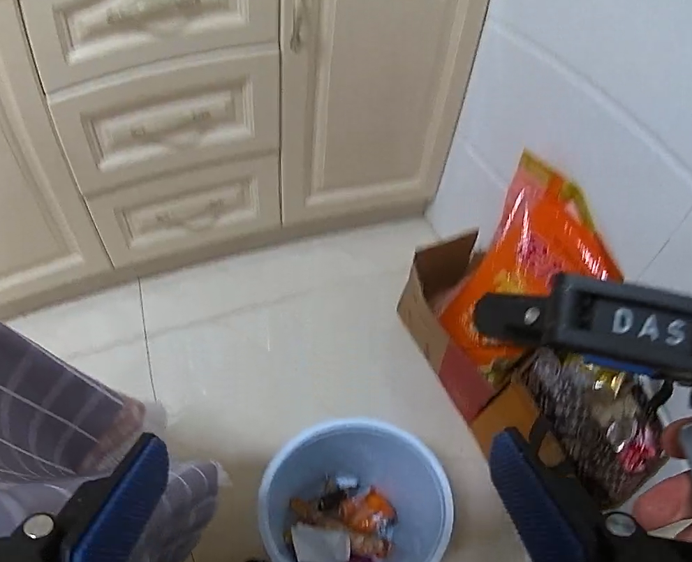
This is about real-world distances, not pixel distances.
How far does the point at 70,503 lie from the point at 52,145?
0.752 metres

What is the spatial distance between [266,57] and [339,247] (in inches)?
21.29

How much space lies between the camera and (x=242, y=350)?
0.884m

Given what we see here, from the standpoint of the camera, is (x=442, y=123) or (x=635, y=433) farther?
(x=442, y=123)

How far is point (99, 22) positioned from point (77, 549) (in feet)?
2.284

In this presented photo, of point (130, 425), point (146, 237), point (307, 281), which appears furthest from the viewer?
point (307, 281)

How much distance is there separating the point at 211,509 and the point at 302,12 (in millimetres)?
704

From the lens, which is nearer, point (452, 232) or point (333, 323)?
point (333, 323)

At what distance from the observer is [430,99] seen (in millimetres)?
857

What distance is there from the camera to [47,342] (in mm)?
825

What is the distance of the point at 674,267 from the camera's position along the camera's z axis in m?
0.508

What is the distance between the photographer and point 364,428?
54.9 centimetres

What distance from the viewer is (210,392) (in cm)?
81.6

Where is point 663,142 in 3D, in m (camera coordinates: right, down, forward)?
(0.458, -0.210, 0.472)

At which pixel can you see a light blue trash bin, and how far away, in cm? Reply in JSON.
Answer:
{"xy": [355, 512], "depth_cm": 65.6}

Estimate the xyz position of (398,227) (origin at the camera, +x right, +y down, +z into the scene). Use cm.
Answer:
(14.3, -14.7, 116.4)

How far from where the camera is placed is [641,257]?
56.8 cm

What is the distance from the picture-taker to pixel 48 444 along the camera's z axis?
0.242 meters
